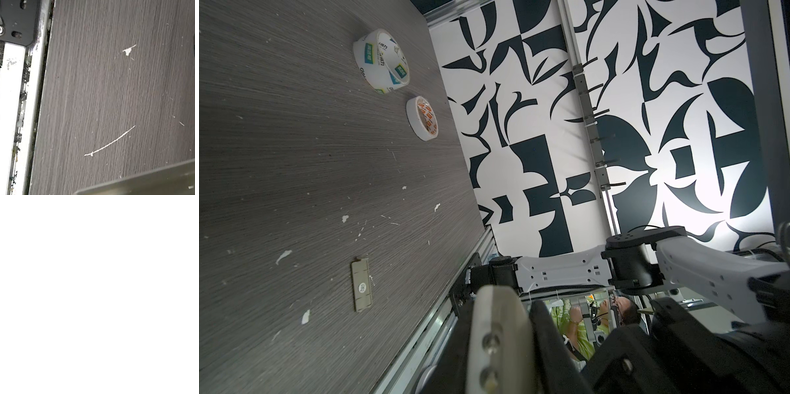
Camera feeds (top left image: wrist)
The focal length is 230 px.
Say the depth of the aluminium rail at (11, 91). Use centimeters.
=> 29.2
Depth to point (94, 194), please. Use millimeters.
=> 102
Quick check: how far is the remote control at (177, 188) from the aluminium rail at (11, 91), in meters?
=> 0.246
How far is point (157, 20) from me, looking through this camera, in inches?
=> 12.5
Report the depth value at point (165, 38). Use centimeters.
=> 31.9
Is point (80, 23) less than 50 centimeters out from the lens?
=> yes
